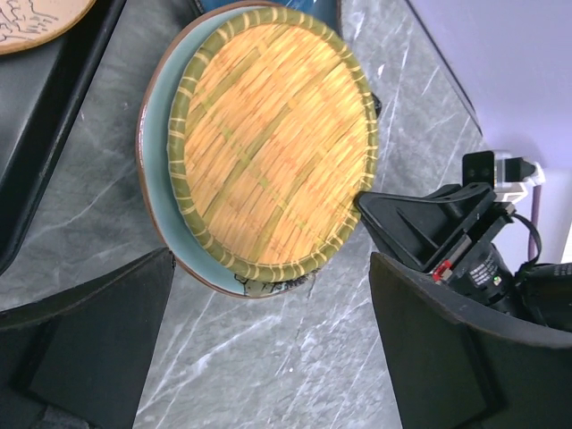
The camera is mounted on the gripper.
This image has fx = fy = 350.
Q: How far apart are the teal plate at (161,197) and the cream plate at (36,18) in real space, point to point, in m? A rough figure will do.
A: The distance is about 0.11 m.
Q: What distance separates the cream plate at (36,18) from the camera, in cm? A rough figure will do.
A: About 17 cm from the camera.
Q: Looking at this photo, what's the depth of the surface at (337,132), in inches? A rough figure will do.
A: The camera is 11 in from the surface at (337,132).
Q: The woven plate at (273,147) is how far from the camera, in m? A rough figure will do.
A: Looks like 0.24 m.
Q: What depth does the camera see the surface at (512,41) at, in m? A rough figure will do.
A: Close to 0.46 m.
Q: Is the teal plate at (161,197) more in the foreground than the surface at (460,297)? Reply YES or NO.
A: NO
